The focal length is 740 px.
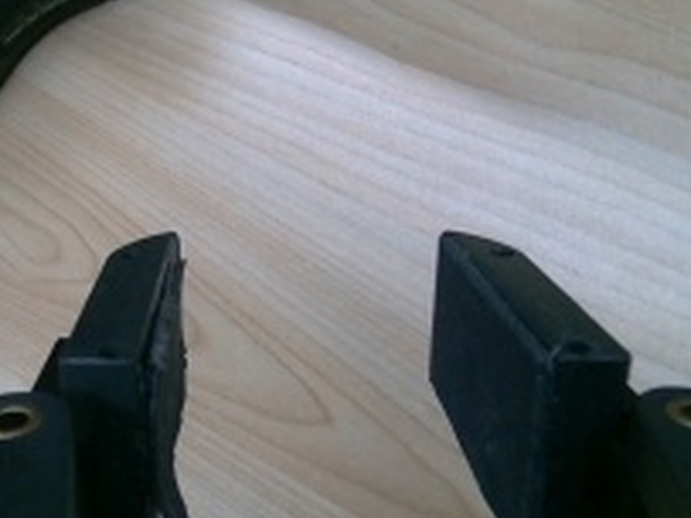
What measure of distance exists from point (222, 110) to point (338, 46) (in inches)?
1.57

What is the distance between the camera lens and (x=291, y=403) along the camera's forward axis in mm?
190

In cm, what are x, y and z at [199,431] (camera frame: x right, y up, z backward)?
(-3.8, -4.4, -18.9)

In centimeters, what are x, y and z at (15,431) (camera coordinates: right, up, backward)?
(-3.1, -1.6, -6.6)

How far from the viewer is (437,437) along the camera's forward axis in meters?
0.19

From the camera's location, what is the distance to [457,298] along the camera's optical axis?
0.10 meters

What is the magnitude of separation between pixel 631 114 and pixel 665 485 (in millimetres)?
163

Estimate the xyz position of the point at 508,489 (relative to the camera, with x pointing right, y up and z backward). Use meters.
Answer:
(0.017, -0.025, -0.083)

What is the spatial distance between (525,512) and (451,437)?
10.8cm

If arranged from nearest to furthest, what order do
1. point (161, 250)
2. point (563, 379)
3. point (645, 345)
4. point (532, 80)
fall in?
point (563, 379) < point (161, 250) < point (645, 345) < point (532, 80)

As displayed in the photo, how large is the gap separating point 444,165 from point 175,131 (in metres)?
0.08

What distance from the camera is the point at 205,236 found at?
206mm

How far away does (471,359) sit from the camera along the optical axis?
9.2cm

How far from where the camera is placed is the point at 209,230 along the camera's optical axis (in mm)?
206

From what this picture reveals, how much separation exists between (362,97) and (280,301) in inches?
2.56

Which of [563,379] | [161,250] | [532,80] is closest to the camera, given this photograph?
[563,379]

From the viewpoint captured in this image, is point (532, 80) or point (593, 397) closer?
point (593, 397)

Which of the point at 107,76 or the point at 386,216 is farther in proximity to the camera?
the point at 107,76

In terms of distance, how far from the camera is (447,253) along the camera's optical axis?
0.324 feet

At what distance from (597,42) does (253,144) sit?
0.332ft

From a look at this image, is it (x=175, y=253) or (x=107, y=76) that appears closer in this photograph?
(x=175, y=253)

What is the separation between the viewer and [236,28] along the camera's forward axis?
0.745 ft

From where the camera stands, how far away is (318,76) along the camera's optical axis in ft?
0.72
